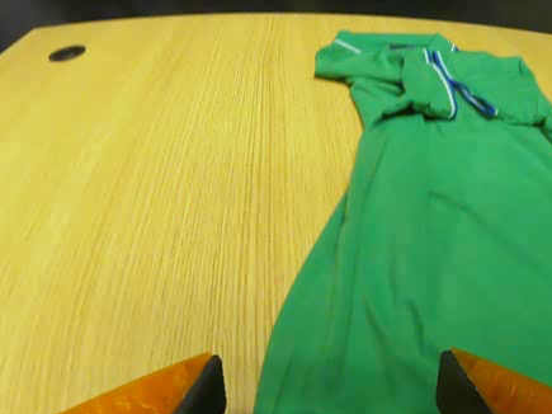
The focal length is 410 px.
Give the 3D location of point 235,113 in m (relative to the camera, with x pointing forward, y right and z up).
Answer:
(0.337, -0.036, 0.089)

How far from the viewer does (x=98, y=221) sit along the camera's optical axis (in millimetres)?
261

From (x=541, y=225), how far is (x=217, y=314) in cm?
21.4

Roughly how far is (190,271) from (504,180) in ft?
0.734

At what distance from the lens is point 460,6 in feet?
1.765

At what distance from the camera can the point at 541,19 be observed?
524 mm

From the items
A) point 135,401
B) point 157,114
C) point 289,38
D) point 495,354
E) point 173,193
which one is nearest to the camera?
point 135,401

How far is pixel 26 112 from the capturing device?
353mm

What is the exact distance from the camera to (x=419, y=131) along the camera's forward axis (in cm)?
29.6

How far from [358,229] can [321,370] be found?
0.322 ft

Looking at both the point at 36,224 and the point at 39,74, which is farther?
the point at 39,74

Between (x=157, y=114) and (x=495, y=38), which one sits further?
(x=495, y=38)

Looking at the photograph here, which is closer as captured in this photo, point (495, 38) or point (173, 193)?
point (173, 193)

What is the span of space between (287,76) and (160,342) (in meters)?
0.292

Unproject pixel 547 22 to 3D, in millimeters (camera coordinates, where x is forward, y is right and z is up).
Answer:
(524, 471, 359)

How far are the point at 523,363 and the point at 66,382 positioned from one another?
0.244 metres

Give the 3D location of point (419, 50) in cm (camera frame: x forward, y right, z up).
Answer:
(35.9, 14.2, 17.7)

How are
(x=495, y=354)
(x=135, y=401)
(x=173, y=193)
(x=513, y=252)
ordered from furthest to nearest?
(x=173, y=193)
(x=513, y=252)
(x=495, y=354)
(x=135, y=401)

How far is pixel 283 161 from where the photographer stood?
0.965ft

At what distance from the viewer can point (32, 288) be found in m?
0.224

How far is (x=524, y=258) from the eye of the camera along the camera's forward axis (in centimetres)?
21.6

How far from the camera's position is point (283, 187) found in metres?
0.277

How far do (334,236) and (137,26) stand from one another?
460mm
